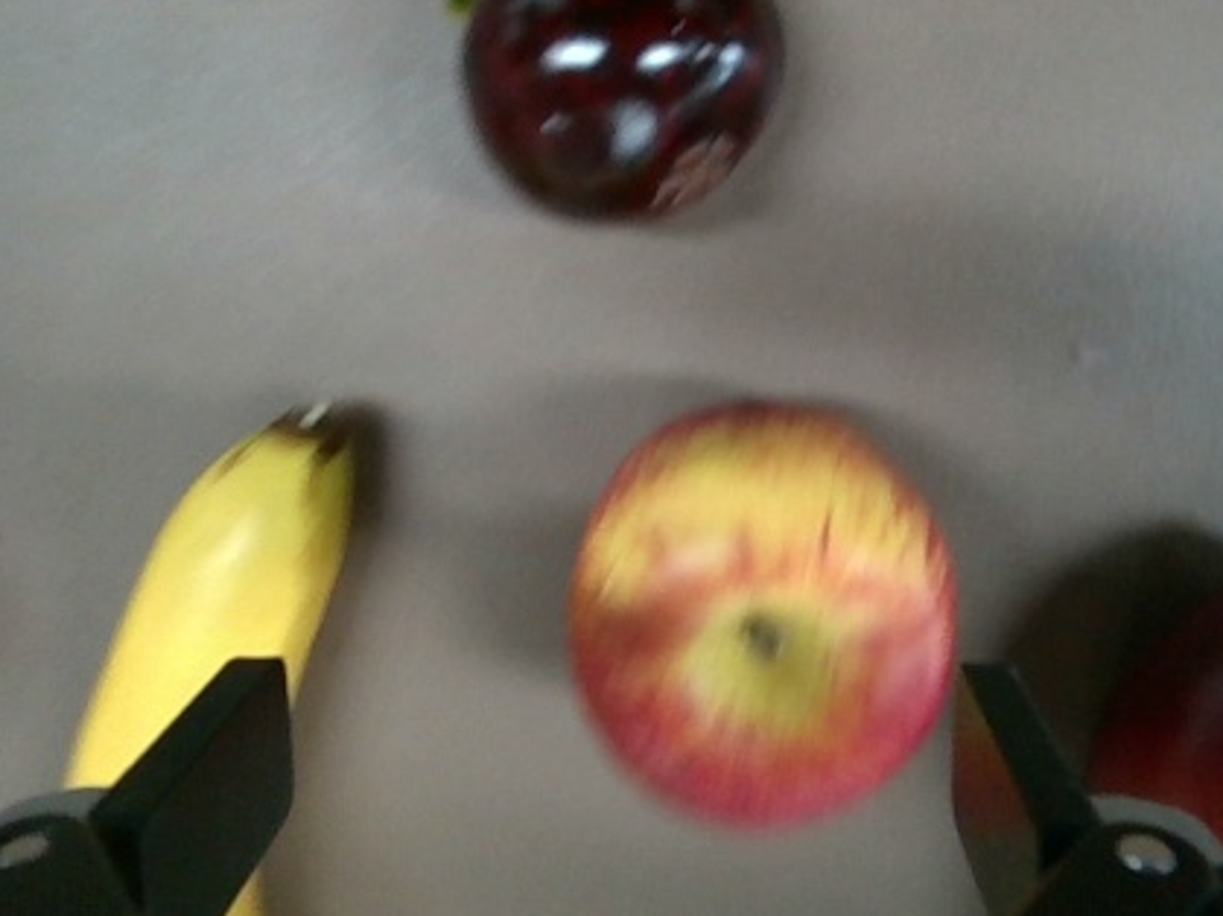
1. Suppose a straight sweep across the picture passes the apple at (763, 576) and then the banana. Does it end on the right or left side?
left
2. Assuming the lens faces south, is the banana west or east of the apple?
east
